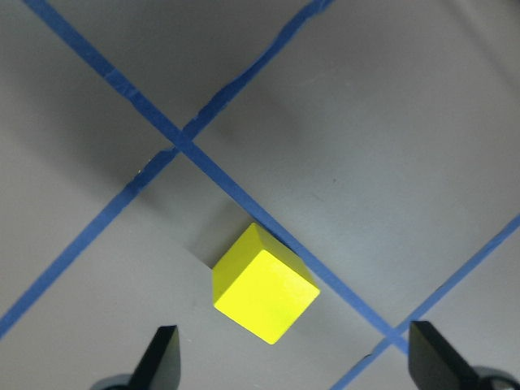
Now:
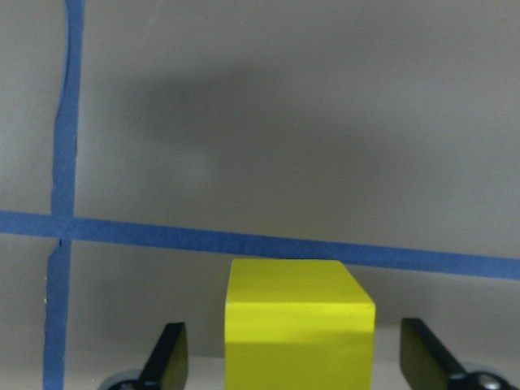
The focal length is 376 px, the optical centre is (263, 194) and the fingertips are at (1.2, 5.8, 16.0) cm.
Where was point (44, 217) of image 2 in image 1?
[176, 129]
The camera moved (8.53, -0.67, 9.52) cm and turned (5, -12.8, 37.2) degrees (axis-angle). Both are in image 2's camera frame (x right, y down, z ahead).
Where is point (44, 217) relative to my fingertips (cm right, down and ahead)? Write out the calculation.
In image 1: (176, 129)
Lens distortion: small
Without the rotation = (176, 129) rotated by (-5, 12.8, -37.2) degrees = (246, 199)
Parallax in x = 246 - 44 = 202 px
Pixels from centre = 246 - 263 = -17 px
Depth = (focal length · move right - pixels from centre · move ahead) / parallax = (376 · 8.53 - (-17) · 9.52) / 202 = (3207.28 - (-161.84)) / 202 = 3369.12 / 202 = 16.7 cm
Right of the camera = (x - centre x) · depth / focal length = (44 - 263) · 16.7 / 376 = -9.7 cm
Down from the camera = (y - centre y) · depth / focal length = (217 - 194) · 16.7 / 376 = 1.0 cm
Offset = (right, down, depth) - fingertips = (-9.7, 1.0, 16.7) - (1.2, 5.8, 16.0) = (-10.9, -4.8, 0.7) cm
Between the fingers? no
